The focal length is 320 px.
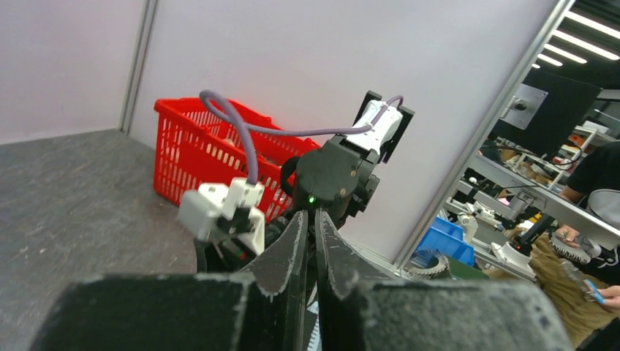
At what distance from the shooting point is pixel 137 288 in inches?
1.31

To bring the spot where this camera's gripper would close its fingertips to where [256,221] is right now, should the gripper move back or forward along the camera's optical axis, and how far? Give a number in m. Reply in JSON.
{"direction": "forward", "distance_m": 0.140}

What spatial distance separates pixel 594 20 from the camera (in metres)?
3.66

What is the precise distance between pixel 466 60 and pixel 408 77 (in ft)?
0.48

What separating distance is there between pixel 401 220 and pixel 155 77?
915 mm

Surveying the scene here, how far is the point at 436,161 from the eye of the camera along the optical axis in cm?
89.3

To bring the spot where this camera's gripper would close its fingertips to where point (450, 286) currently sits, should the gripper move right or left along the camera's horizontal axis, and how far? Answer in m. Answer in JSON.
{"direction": "right", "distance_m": 0.016}

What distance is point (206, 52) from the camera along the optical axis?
3.183 ft

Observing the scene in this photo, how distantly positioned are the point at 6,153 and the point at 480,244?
5.390 ft

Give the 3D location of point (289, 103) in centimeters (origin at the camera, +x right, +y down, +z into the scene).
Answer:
(-7.8, -21.9, 95.2)

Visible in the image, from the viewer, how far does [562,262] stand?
46.42 inches

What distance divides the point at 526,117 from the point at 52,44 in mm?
1274

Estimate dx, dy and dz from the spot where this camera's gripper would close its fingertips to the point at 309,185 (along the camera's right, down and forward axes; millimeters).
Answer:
(-3, -11, 121)

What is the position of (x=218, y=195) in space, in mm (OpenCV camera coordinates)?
(-78, 16, 257)

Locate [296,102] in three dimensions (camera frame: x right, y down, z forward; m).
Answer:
(-0.056, -0.220, 0.947)

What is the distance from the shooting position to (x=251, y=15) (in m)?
0.91

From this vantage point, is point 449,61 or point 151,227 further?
point 449,61

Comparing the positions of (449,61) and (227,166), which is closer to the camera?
(227,166)

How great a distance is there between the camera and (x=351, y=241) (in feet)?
3.33

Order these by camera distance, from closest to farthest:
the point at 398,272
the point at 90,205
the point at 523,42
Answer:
the point at 90,205 < the point at 523,42 < the point at 398,272

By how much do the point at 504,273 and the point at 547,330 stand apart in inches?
59.78

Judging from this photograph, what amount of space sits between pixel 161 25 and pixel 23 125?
0.47 metres

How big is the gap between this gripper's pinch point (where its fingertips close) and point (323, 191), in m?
0.12

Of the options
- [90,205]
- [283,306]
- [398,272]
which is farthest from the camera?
[398,272]

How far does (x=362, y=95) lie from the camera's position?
2.936 feet

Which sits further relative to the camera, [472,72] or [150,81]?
[150,81]

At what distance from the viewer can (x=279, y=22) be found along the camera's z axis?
0.89 meters
